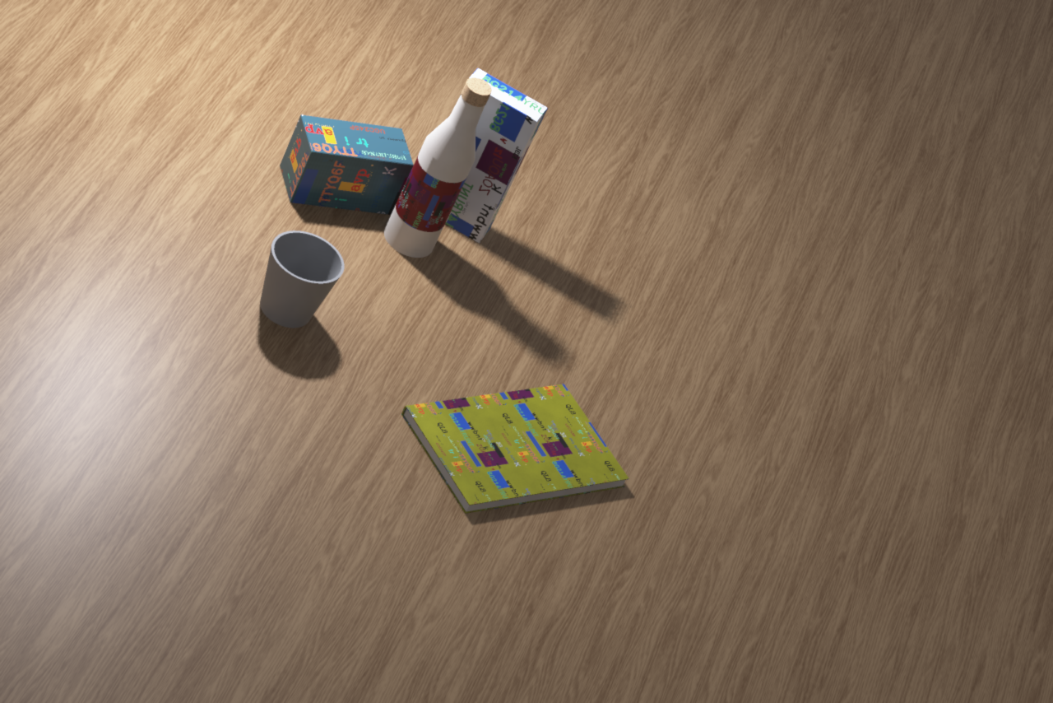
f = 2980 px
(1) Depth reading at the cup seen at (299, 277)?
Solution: 3.17 m
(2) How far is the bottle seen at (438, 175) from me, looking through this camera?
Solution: 3.32 m
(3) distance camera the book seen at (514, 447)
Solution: 3.20 m
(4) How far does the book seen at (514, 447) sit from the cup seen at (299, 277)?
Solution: 0.29 m
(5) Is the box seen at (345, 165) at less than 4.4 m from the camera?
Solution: Yes
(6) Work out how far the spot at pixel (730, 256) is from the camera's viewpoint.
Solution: 3.63 m
